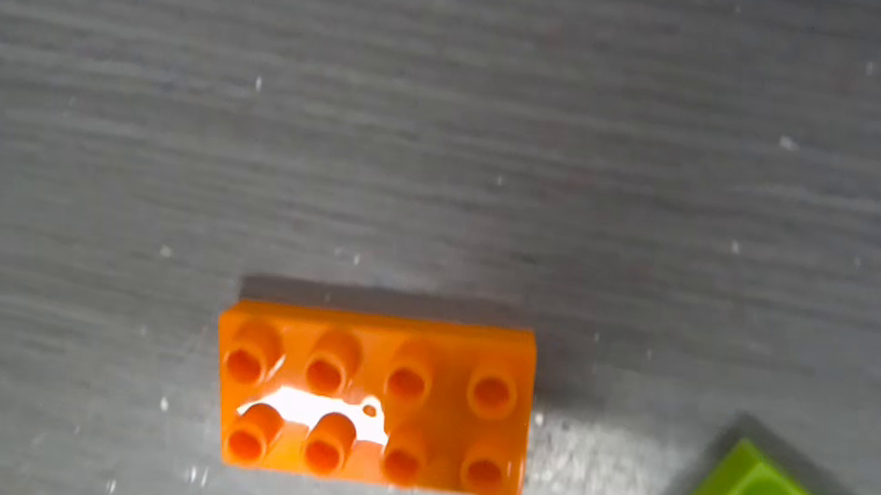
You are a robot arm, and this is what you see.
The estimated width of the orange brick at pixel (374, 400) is 3.2 cm.
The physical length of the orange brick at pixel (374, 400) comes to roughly 6.0 cm.
